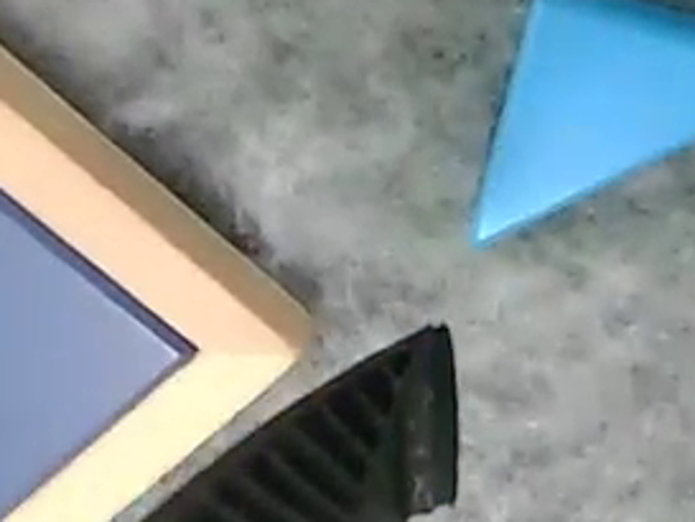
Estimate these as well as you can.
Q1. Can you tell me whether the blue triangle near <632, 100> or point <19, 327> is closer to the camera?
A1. blue triangle near <632, 100>

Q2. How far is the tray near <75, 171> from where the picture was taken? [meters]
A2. 0.142

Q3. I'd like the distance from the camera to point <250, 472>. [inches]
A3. 4.1

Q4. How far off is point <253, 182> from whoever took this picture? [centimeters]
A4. 14.9

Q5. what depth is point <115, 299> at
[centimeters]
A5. 15.0

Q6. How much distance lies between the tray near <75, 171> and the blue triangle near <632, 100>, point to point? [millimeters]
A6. 66

